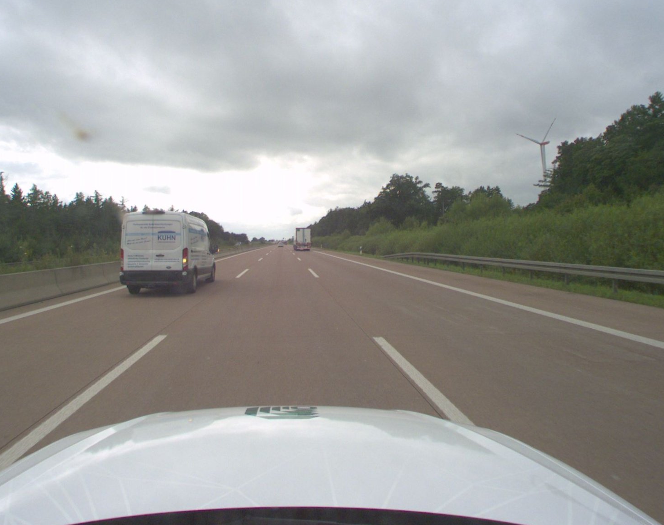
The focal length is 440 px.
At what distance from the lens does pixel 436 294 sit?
1306cm

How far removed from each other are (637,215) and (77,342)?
66.2 feet

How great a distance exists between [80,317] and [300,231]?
213ft

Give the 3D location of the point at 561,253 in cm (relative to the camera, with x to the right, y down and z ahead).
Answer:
(970, -43, 2060)

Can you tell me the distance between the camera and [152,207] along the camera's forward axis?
993cm

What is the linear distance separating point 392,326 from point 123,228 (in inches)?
253

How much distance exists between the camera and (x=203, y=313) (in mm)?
9354

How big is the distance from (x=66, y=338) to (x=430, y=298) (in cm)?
869

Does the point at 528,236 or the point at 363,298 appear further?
the point at 528,236

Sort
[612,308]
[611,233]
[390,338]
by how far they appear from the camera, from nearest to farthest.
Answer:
[390,338]
[612,308]
[611,233]

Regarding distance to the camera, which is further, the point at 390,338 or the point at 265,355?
the point at 390,338

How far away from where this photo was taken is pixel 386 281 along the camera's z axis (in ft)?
57.3

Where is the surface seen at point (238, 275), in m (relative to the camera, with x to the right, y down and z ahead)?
(-4.46, 0.59, 20.15)

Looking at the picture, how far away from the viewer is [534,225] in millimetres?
25101

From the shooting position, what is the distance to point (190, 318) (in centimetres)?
876

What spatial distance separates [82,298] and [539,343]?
1113cm

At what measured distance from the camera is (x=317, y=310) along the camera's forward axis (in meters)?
9.95

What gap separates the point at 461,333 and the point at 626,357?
7.02ft

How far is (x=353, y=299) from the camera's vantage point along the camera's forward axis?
1176 centimetres

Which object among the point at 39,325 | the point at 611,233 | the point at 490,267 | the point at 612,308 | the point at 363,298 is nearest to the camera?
the point at 39,325

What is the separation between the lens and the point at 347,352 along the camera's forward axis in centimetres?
630

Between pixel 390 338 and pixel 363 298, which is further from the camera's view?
pixel 363 298

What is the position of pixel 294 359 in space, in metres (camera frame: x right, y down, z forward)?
(-0.51, 1.21, 5.67)
